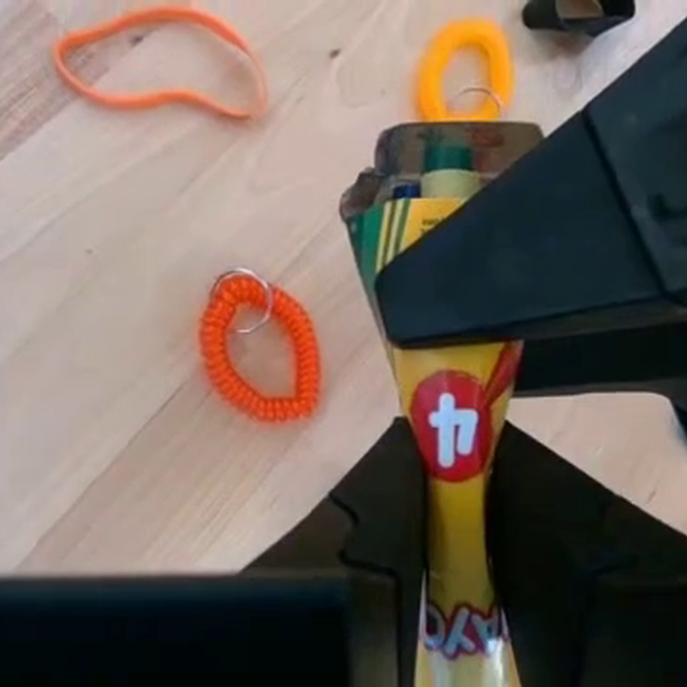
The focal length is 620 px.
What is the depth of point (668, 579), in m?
0.06
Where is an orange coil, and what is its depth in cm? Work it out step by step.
Position in the image: (239, 292)
Edge pixels: (259, 281), (259, 418)
Span in the image = 418 - 281 = 137 px
Physical span ~ 5.1 cm
Depth = focal length * physical span / span in the image = 620 * 5.1 / 137 = 23.1 cm
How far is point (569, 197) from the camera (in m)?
0.08
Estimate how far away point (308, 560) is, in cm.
5.9
